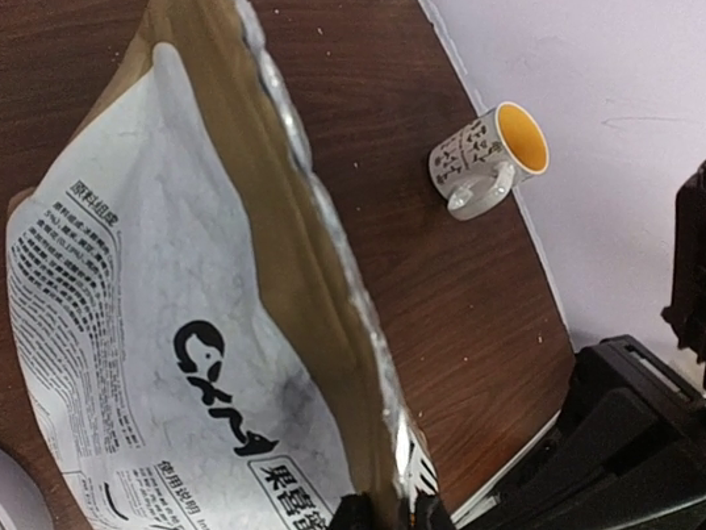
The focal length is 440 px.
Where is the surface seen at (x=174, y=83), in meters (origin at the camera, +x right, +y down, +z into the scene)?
(-0.044, -0.045, 0.098)

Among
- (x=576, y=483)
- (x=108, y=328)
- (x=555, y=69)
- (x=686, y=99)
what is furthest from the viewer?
(x=555, y=69)

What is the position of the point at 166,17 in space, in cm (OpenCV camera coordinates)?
(-4.7, -6.1, 9.2)

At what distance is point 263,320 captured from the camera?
0.10 meters

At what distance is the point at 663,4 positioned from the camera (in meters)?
0.40

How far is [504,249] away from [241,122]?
0.53 metres

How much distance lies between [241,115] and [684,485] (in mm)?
138

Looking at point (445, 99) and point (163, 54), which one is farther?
point (445, 99)

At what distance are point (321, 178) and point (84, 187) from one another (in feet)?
1.09

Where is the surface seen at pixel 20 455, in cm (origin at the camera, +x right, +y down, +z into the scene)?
(-25.2, 13.6, 24.7)

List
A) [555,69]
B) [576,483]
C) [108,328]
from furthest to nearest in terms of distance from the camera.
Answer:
1. [555,69]
2. [108,328]
3. [576,483]

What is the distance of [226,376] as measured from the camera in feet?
0.34

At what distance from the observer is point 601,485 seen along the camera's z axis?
92mm

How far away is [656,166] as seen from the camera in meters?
0.47

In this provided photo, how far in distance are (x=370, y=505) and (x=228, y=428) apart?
44mm

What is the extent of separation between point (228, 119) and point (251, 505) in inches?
4.01

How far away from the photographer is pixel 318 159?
0.45 m

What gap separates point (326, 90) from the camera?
47.6 centimetres

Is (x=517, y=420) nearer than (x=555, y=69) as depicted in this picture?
Yes

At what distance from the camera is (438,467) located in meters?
0.43

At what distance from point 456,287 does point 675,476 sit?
1.375 ft

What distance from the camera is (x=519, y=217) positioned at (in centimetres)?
59.9

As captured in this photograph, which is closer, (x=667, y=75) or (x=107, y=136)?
(x=107, y=136)
